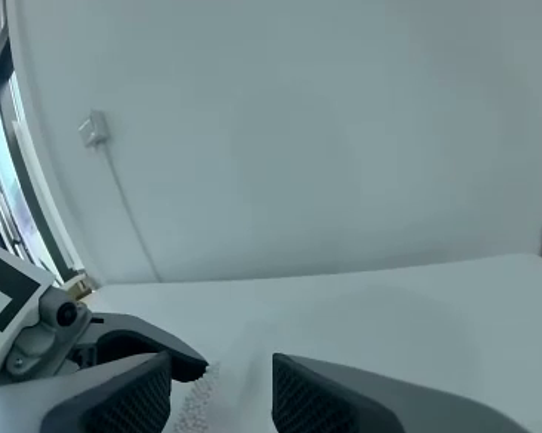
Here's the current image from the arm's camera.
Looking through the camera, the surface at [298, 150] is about 17.9 inches away.
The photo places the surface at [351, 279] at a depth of 14.0 inches.
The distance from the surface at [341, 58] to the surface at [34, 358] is 22.3 inches.
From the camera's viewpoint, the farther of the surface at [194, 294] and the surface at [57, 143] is the surface at [57, 143].
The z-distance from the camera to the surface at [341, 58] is 15.4 inches.
